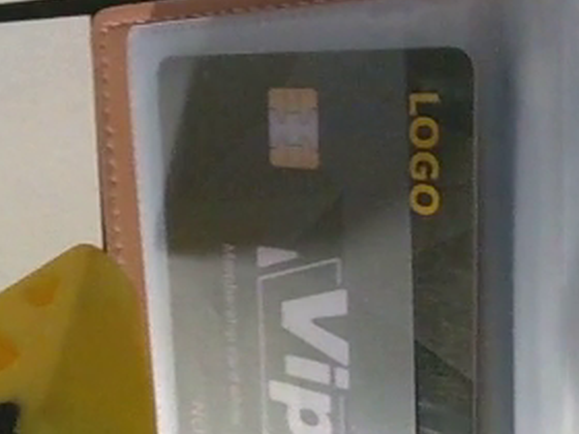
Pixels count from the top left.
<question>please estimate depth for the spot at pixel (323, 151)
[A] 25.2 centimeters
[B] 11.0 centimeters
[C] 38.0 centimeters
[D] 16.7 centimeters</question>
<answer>B</answer>
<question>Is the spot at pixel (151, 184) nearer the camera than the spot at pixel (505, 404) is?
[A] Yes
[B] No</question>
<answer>B</answer>
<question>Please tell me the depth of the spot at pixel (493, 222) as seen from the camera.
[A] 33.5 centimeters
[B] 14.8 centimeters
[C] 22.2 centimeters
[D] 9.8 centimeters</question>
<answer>D</answer>
